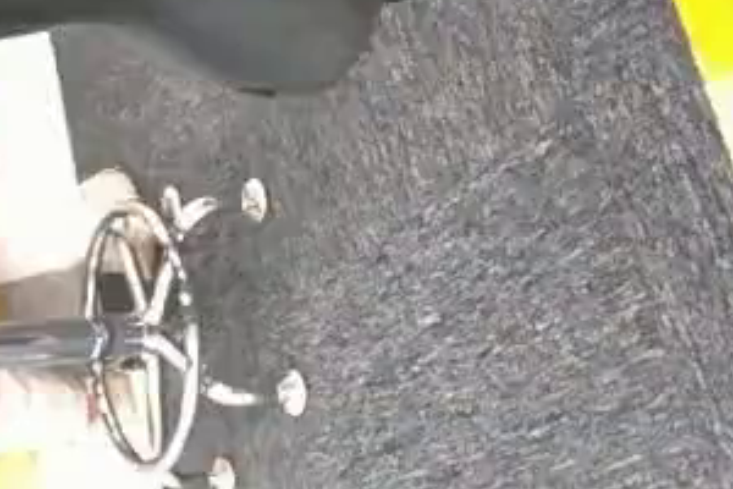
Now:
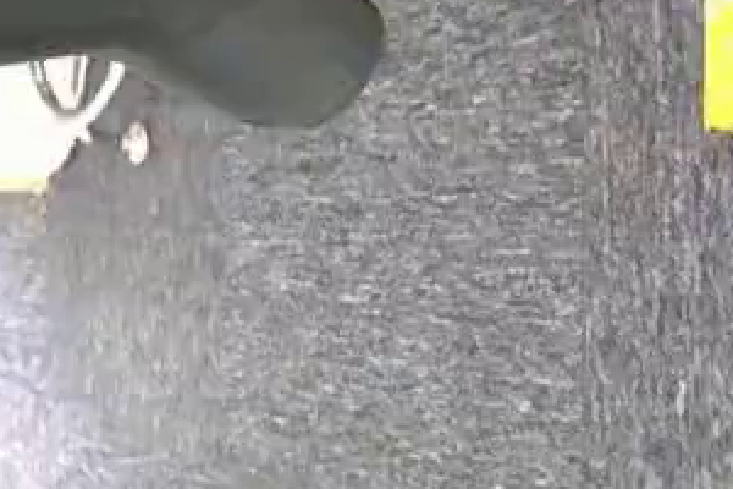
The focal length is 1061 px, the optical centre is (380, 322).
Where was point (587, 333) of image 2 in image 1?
out of view
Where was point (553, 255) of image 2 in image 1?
[666, 452]
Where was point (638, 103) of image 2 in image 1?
[701, 276]
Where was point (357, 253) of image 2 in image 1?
out of view
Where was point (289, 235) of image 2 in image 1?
out of view
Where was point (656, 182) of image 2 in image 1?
out of view
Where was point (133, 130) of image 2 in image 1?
[216, 463]
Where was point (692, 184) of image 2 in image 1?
out of view
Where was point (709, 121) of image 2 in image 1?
out of view
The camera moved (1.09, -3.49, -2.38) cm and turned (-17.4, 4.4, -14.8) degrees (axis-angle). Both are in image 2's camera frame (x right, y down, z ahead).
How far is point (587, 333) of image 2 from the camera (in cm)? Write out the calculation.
In image 1: out of view, so can't triangulate
Estimated depth ≈ 59.2 cm
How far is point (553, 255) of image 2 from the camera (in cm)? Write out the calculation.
In image 1: (666, 452)
Lens distortion: small
Without the rotation = (666, 452) rotated by (17.4, -4.4, 14.8) degrees = (580, 189)
Parallax in y = 189 - 255 = -66 px
Pixels from centre = 189 - 322 = -133 px
Depth = (focal length × move down - pixels from centre × move ahead) / parallax = (1061 × (-3.49) - (-133) × (-2.38)) / (-66) = (-3702.89 - 316.54) / (-66) = -4019.43 / (-66) = 60.9 cm
